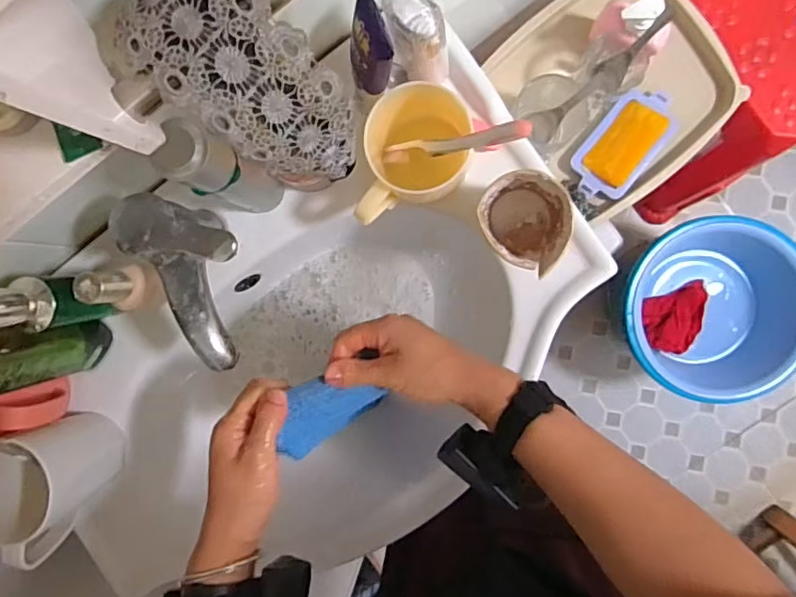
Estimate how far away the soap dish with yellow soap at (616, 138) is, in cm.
68.9
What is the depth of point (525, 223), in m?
0.433
